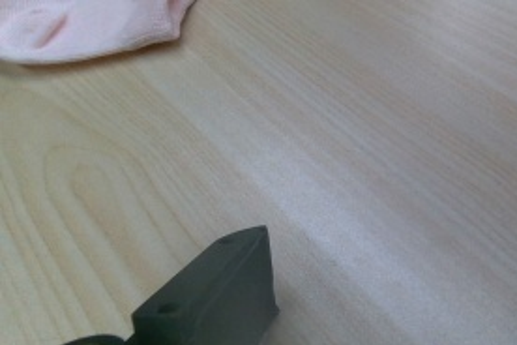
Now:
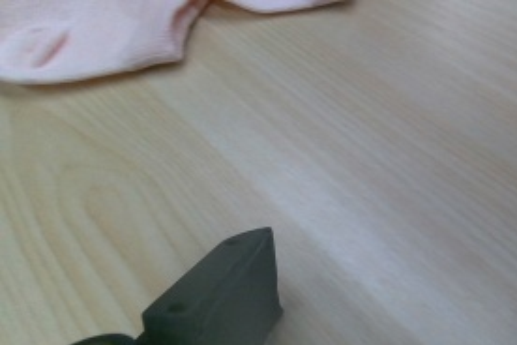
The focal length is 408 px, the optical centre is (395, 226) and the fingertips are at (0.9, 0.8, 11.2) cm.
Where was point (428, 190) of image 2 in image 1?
[406, 173]
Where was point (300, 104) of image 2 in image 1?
[285, 88]
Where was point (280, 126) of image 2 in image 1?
[264, 110]
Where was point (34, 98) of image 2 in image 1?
[25, 79]
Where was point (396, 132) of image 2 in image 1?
[377, 117]
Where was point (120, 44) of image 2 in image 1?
[118, 25]
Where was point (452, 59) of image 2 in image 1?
[437, 46]
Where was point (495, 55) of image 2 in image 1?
[480, 44]
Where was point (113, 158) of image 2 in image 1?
[100, 138]
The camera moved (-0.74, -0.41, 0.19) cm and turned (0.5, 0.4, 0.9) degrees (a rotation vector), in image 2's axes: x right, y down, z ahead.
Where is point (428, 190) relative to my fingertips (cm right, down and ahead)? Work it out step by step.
Same point in image 1: (406, 173)
Lens distortion: small
Without the rotation = (406, 173) rotated by (-0.5, -0.4, -0.9) degrees = (402, 176)
Shift in x = 402 − 428 = -26 px
Pixels from centre = 402 − 395 = 7 px
Depth = (focal length × move right − pixels from centre × move ahead) ÷ shift = (408 × (-0.74) − 7 × 0.19) ÷ (-26) = (-301.92 − 1.33) ÷ (-26) = -303.25 ÷ (-26) = 11.7 cm
Right of the camera = (x − centre x) × depth ÷ focal length = (428 − 395) × 11.7 ÷ 408 = 0.9 cm
Down from the camera = (y − centre y) × depth ÷ focal length = (190 − 226) × 11.7 ÷ 408 = -1.0 cm
Offset = (right, down, depth) − fingertips = (0.9, -1.0, 11.7) − (0.9, 0.8, 11.2) = (0.0, -1.8, 0.5) cm
Between the fingers? maybe
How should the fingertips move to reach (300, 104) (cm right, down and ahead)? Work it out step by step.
Same point in image 1: (285, 88)
Lens distortion: small
Without the rotation = (285, 88) rotated by (-0.5, -0.4, -0.9) degrees = (280, 93)
Shift in x = 280 − 300 = -20 px
Pixels from centre = 280 − 395 = -115 px
Depth = (focal length × move right − pixels from centre × move ahead) ÷ shift = (408 × (-0.74) − (-115) × 0.19) ÷ (-20) = (-301.92 − (-21.85)) ÷ (-20) = -280.07 ÷ (-20) = 14.0 cm
Right of the camera = (x − centre x) × depth ÷ focal length = (300 − 395) × 14.0 ÷ 408 = -3.3 cm
Down from the camera = (y − centre y) × depth ÷ focal length = (104 − 226) × 14.0 ÷ 408 = -4.2 cm
Offset = (right, down, depth) − fingertips = (-3.3, -4.2, 14.0) − (0.9, 0.8, 11.2) = (-4.2, -5.0, 2.8) cm
Between the fingers? no
